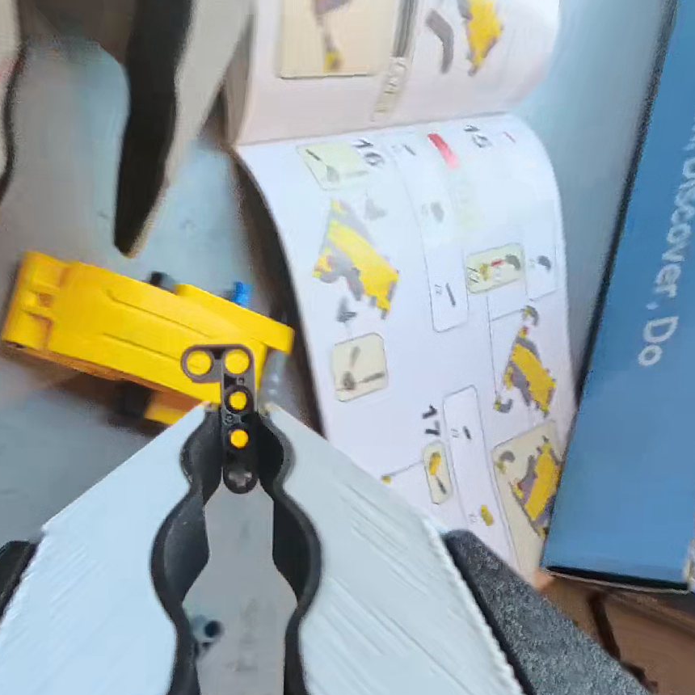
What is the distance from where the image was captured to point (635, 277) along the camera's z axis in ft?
0.985

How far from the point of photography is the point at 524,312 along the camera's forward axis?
0.267 m

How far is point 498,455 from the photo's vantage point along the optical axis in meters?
0.256

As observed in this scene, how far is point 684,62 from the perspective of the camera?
344 mm

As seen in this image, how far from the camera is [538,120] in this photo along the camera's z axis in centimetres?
30.1

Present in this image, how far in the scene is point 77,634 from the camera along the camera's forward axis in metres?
0.069

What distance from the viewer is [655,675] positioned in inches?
11.77

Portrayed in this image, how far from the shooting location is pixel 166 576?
82mm
